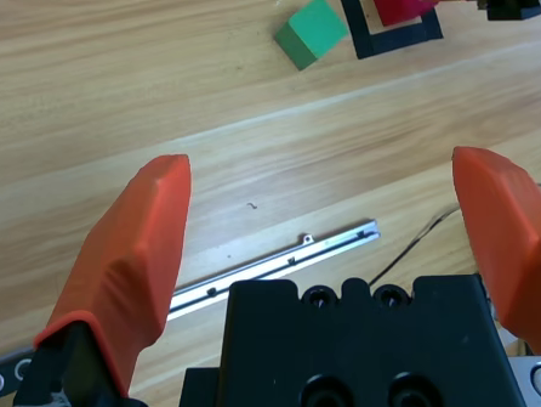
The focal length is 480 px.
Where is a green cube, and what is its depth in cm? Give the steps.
Pixel: (314, 29)
Edge pixels: (286, 53), (335, 13)
Apparent size = √((335 − 286)² + (53 − 13)²) = 63 px
Real size ≈ 5.3 cm
Distance = focal length × real size ÷ apparent size = 480 × 5.3 ÷ 63 = 40.4 cm
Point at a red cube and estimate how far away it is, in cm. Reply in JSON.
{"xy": [398, 5], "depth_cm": 42.9}
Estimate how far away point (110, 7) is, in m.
0.378
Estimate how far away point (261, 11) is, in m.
0.419
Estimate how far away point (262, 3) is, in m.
0.420
